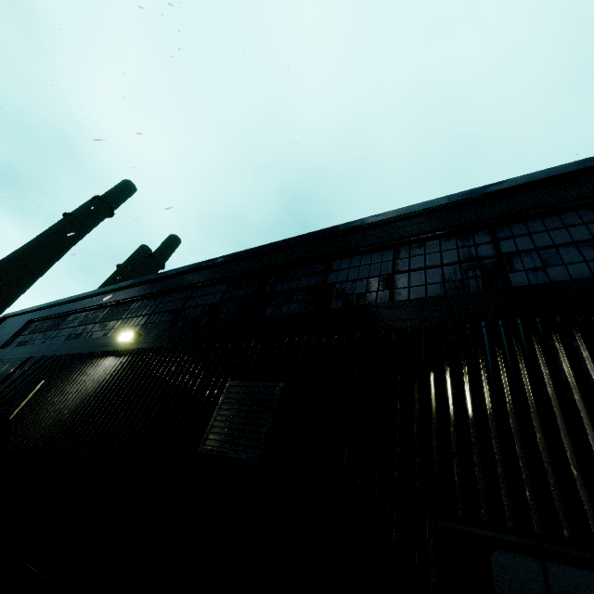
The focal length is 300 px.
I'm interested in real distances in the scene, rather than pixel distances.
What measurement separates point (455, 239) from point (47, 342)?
40.7ft

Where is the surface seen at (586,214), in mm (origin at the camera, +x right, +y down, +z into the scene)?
(3879, -1102, 3984)

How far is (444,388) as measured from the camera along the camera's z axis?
122 inches

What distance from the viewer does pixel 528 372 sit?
2.86 metres

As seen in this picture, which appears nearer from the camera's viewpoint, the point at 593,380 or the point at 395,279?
the point at 593,380

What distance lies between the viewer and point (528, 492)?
229 centimetres

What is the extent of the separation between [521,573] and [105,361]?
7717 millimetres

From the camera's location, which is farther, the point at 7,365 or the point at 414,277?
the point at 7,365

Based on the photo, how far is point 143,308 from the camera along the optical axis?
841cm

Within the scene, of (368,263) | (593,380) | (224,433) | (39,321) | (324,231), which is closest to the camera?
(593,380)

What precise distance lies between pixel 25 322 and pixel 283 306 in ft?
43.5

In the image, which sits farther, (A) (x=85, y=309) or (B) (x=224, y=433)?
(A) (x=85, y=309)

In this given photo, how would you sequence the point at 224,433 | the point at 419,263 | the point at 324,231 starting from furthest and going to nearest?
1. the point at 324,231
2. the point at 419,263
3. the point at 224,433

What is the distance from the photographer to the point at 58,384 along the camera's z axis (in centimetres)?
713

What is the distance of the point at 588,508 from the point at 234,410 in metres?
3.56

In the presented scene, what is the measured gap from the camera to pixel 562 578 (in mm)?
2031

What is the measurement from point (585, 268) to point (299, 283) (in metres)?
4.09

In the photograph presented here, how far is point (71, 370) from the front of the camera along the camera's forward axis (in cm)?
734

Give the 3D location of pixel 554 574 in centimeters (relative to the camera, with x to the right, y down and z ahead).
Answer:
(179, 193, 206)

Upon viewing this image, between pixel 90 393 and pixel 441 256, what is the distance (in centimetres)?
726

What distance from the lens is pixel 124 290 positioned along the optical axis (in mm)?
9695

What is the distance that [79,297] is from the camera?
11102 millimetres

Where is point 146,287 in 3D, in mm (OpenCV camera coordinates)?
(-4602, -297, 9062)
